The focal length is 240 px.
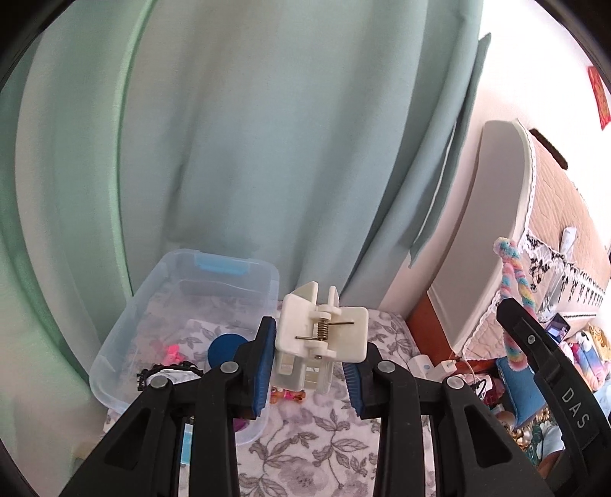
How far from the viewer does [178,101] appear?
263mm

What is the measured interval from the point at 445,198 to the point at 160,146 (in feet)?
1.588

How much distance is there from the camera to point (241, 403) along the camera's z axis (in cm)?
6.4

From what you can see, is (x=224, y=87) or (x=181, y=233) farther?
(x=181, y=233)

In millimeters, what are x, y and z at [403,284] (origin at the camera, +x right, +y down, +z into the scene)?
(252, 56, 558)

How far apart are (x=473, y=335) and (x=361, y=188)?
1.181ft

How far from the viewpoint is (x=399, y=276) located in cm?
54.7

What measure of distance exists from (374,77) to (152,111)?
1.125 feet

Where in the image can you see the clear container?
(115, 344)

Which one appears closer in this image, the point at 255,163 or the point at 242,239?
the point at 255,163

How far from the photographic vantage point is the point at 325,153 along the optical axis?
357 millimetres

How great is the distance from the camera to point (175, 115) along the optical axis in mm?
276

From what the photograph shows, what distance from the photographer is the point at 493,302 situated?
12.96 inches

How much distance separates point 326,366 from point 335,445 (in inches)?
12.48

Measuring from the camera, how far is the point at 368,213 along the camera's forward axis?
387 millimetres

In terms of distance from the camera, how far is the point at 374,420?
33.2 cm

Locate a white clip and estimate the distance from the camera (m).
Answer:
(323,333), 0.086 m

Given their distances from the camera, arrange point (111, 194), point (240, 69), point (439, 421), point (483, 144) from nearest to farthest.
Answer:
point (439, 421)
point (240, 69)
point (111, 194)
point (483, 144)

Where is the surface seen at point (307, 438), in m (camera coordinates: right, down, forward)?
(0.006, 0.276, 0.294)
